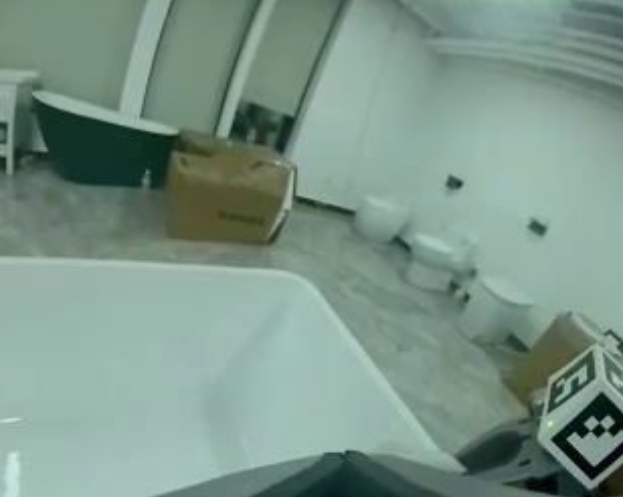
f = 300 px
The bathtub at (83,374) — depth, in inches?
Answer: 27.2 inches.
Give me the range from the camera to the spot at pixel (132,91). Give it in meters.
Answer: 2.818 meters.
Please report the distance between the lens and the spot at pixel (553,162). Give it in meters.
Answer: 2.574 meters.
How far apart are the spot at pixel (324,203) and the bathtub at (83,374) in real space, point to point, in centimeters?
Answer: 381.8 centimeters.
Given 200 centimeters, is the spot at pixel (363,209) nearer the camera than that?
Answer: No.
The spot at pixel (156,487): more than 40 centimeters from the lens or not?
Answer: Yes.
